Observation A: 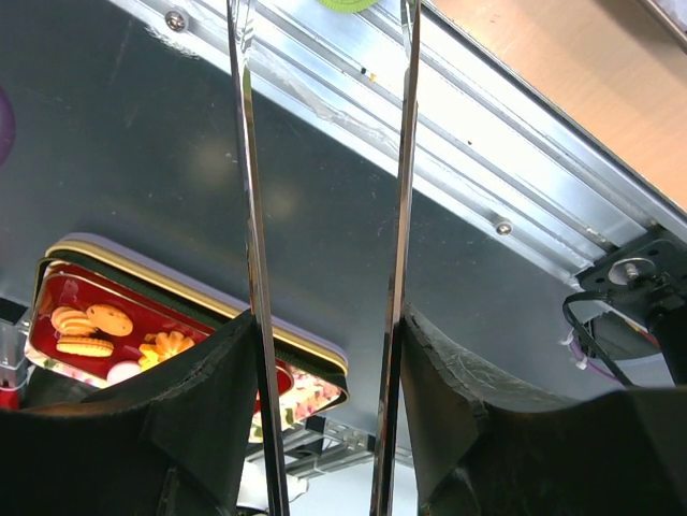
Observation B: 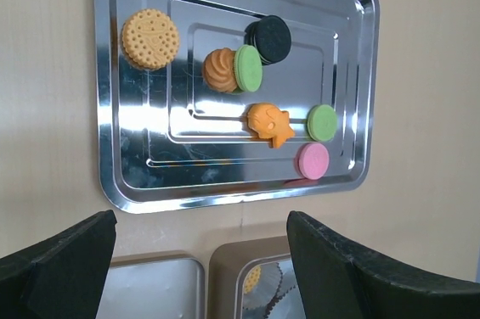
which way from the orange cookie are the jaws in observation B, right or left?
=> Right
